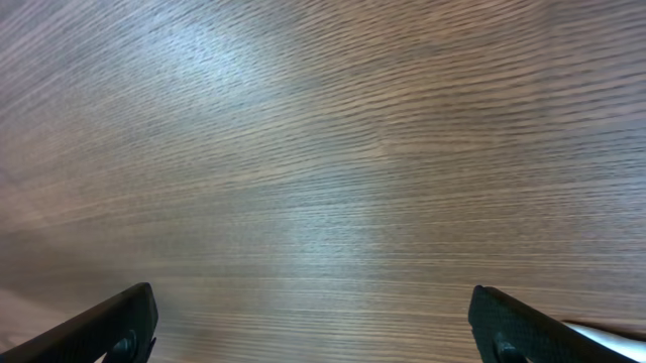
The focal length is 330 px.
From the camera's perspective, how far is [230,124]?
20.0 centimetres

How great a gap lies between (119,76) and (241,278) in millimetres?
177

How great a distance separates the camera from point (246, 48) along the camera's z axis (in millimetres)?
172

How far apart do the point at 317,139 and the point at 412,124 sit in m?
0.053

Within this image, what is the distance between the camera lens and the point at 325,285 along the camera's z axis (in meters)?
0.247

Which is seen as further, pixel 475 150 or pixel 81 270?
pixel 81 270

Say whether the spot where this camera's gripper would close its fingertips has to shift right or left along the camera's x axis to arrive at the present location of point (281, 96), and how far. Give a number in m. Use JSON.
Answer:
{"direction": "left", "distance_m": 0.021}

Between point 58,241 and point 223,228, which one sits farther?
point 58,241

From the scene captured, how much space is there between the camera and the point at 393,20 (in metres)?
0.143

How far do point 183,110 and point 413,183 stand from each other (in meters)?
0.147

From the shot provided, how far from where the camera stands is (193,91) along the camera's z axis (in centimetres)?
19.6

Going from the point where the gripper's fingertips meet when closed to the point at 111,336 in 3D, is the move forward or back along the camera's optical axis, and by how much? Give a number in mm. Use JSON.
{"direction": "back", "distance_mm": 21}

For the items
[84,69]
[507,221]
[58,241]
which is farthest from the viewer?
[58,241]

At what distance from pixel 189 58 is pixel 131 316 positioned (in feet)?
0.492

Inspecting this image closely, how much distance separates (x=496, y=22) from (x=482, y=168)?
0.067 meters

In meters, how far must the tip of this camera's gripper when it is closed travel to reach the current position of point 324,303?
0.174

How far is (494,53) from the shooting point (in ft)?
0.451

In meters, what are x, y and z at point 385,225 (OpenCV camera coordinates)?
(0.040, 0.027, 0.201)

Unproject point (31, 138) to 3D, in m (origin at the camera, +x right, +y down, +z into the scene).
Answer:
(-0.242, -0.035, 0.272)

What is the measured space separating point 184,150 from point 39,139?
0.148 meters

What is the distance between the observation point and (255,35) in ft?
0.547

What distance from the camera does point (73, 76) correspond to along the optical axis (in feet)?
0.725

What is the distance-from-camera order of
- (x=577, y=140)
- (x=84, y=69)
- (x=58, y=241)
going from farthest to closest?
(x=58, y=241) > (x=84, y=69) > (x=577, y=140)

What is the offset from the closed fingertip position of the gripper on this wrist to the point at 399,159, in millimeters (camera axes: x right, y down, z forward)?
(43, -46, 82)

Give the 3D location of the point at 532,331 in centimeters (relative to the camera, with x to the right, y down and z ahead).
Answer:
(4.6, 3.2, 7.0)

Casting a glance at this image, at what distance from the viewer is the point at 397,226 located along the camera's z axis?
0.652 ft

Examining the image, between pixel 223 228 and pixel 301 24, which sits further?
pixel 223 228
